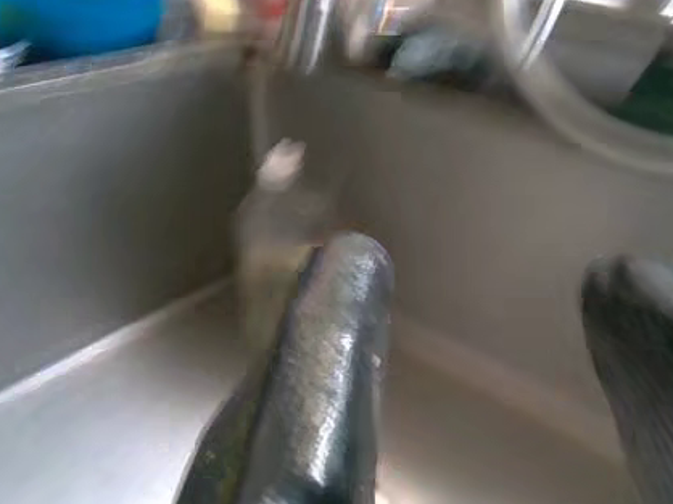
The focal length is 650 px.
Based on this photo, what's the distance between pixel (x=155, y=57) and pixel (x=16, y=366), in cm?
25cm

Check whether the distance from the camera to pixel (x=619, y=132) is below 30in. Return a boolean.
true

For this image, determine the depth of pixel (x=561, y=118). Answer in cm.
39cm

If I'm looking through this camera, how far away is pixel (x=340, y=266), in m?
0.08m

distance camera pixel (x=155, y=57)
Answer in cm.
51cm

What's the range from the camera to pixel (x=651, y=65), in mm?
393mm

